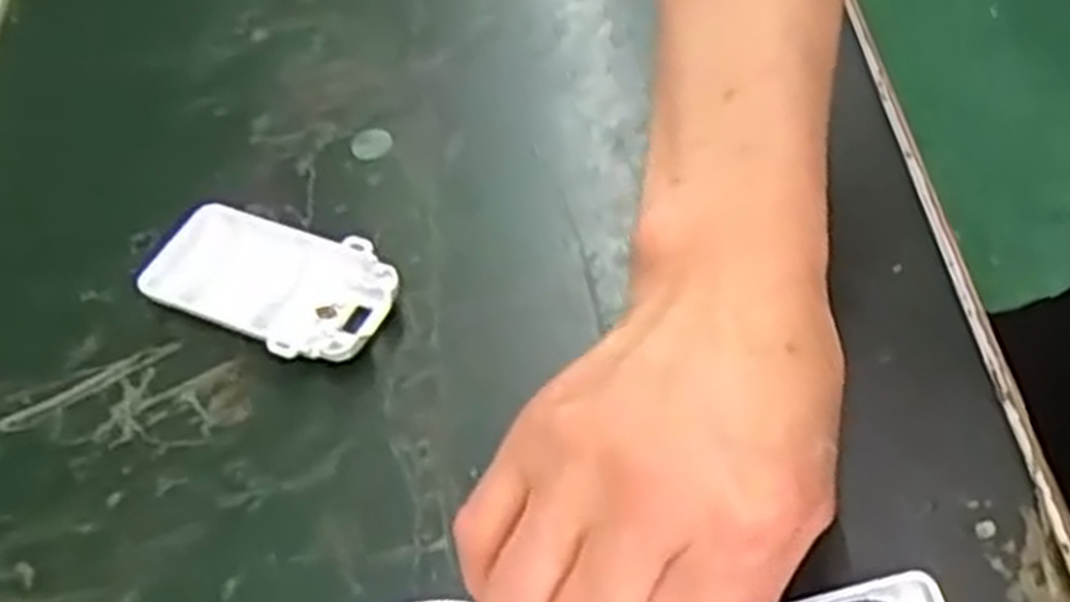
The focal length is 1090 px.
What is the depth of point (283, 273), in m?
0.40
